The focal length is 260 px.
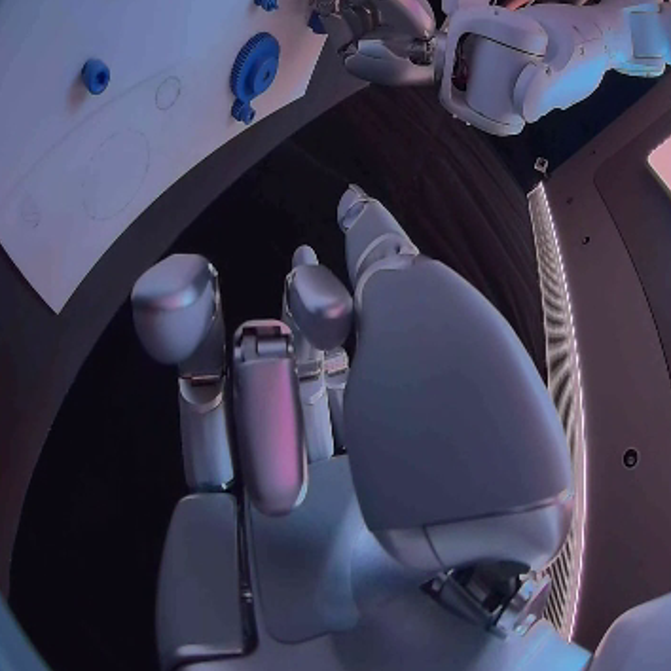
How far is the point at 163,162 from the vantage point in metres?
0.179

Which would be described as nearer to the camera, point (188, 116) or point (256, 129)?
point (188, 116)

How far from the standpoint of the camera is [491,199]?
1.522m

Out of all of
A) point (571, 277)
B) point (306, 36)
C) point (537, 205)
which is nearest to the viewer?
point (306, 36)

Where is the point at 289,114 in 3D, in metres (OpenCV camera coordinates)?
(-0.084, -0.280, 0.347)

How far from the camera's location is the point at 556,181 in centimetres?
191.1

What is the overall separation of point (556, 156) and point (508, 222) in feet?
5.075

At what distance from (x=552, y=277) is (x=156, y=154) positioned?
226.0 centimetres

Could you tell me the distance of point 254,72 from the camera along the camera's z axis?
17.8cm

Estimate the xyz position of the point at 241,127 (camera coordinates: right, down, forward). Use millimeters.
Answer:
(-118, -191, 253)

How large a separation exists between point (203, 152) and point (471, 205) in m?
1.495

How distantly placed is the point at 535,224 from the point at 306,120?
257.2cm

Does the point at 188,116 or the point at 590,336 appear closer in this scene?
the point at 188,116

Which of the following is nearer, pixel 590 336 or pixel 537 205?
pixel 590 336

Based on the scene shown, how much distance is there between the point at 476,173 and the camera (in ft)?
5.047

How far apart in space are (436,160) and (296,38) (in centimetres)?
132.9

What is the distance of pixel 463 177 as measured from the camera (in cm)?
137.1

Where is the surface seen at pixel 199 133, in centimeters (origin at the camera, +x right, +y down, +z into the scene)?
(-13.7, -15.0, 19.8)

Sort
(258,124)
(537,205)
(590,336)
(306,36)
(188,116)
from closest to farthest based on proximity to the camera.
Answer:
1. (188,116)
2. (306,36)
3. (258,124)
4. (590,336)
5. (537,205)

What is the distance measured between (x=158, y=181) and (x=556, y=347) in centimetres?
188.7

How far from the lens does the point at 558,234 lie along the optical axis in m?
1.635

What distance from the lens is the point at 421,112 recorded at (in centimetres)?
139.4

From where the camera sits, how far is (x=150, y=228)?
223 mm
